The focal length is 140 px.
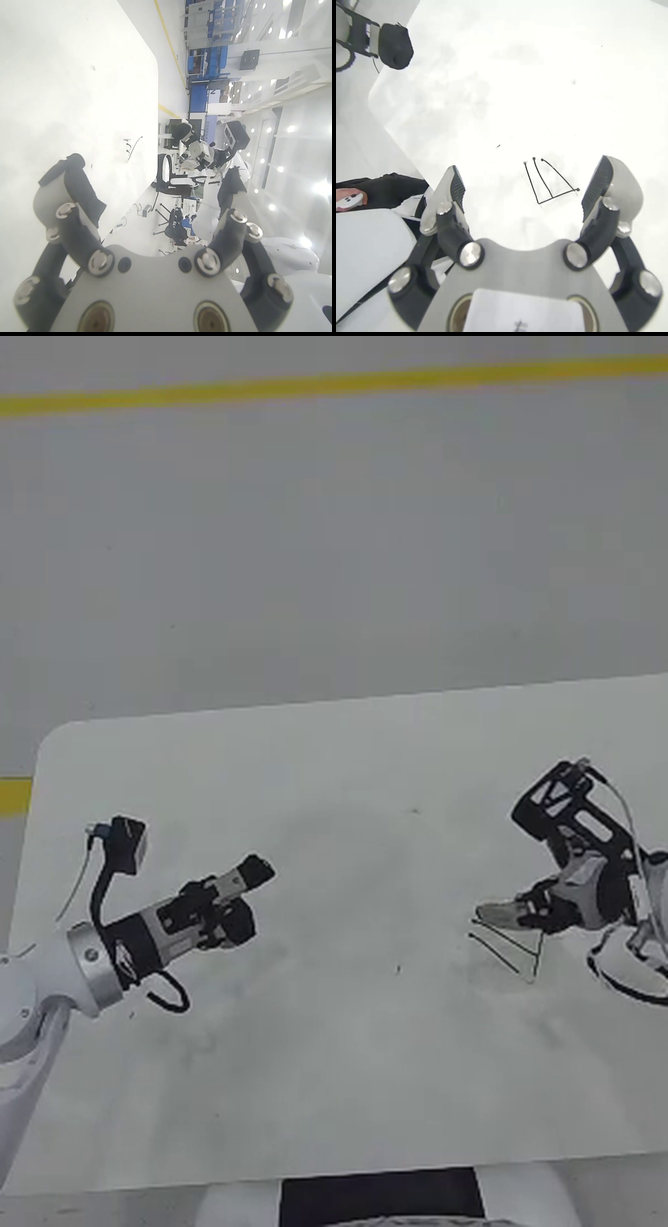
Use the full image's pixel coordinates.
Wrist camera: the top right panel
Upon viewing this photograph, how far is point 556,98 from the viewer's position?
26.5 centimetres

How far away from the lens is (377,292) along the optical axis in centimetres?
32.4

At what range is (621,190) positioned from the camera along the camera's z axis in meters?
0.069

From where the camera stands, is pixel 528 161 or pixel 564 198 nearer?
pixel 564 198

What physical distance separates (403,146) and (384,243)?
24.6 centimetres

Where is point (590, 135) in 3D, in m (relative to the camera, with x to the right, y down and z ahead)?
(0.171, -0.059, 0.240)

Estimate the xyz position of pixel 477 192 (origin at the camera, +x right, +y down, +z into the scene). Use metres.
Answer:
(-0.052, 0.062, 0.353)

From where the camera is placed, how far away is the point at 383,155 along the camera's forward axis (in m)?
1.619

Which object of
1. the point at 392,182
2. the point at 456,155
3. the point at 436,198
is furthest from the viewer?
the point at 392,182

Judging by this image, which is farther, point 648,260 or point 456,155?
point 456,155

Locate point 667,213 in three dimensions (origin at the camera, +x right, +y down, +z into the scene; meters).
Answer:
(0.274, 0.080, 0.193)

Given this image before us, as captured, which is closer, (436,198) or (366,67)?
(436,198)

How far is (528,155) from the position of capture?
0.296 meters

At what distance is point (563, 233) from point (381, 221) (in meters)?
0.421

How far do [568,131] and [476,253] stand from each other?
0.264 m

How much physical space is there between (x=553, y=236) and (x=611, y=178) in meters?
0.248

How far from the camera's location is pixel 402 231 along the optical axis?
1.318 ft

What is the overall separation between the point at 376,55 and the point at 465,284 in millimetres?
327

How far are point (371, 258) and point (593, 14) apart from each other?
648mm

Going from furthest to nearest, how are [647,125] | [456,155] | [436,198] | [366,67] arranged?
[366,67] > [456,155] > [647,125] > [436,198]

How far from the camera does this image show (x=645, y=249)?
0.210 metres

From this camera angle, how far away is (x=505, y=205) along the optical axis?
322 millimetres

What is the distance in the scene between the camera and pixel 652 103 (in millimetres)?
193
